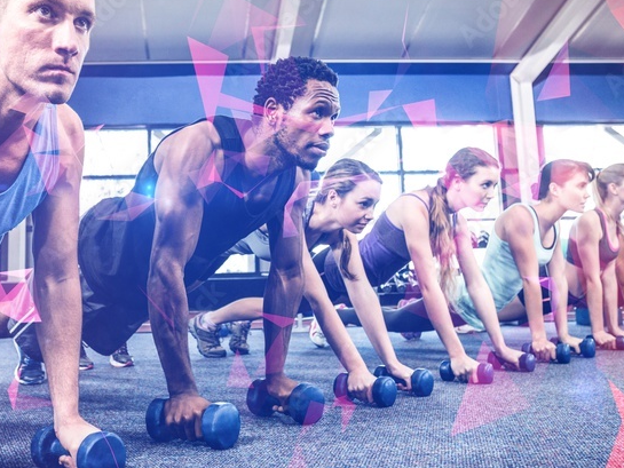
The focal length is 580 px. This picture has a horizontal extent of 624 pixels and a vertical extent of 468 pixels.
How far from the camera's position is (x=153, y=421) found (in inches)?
45.3

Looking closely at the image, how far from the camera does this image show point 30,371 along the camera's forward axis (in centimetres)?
181

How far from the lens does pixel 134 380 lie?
6.40 feet

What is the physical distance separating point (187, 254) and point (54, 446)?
484 millimetres

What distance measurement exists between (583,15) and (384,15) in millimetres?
1728

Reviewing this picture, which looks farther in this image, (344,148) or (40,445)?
(344,148)

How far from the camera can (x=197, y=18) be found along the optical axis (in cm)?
415

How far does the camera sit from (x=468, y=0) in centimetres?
537

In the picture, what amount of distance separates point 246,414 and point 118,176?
4.40m

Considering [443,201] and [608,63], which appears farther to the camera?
[608,63]

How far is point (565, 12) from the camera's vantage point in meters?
5.53

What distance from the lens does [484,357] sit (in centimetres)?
248

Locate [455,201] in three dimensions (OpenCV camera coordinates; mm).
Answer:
(497, -119, 2180)

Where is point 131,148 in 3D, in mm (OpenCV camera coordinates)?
(-1737, -822, 5290)

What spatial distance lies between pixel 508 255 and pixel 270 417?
172 centimetres

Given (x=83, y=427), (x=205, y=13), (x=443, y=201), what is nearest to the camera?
(x=83, y=427)

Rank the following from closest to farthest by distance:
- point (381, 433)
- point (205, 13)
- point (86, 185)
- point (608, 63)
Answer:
1. point (381, 433)
2. point (205, 13)
3. point (86, 185)
4. point (608, 63)

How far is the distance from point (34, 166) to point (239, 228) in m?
0.63

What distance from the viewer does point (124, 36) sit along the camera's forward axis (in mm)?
4084

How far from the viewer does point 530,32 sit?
5887 millimetres

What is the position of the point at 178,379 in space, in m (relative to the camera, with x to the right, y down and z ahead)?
(-0.28, 0.30, 1.19)

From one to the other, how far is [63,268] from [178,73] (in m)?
4.44

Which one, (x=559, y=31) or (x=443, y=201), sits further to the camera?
(x=559, y=31)
